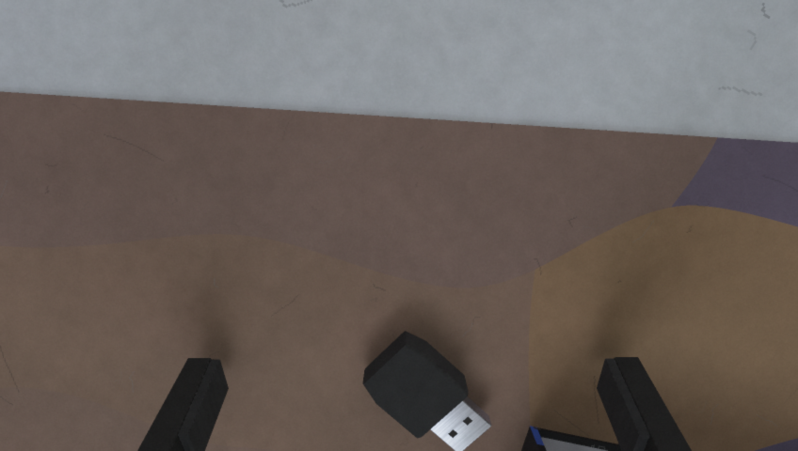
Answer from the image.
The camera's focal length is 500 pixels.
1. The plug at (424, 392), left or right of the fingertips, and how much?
3 mm right
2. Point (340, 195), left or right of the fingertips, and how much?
18 mm left
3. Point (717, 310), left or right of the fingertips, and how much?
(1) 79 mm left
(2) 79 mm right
(2)
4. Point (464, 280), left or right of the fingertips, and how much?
13 mm right
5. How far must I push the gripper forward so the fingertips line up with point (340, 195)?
20 mm
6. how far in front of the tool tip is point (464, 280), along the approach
14 mm
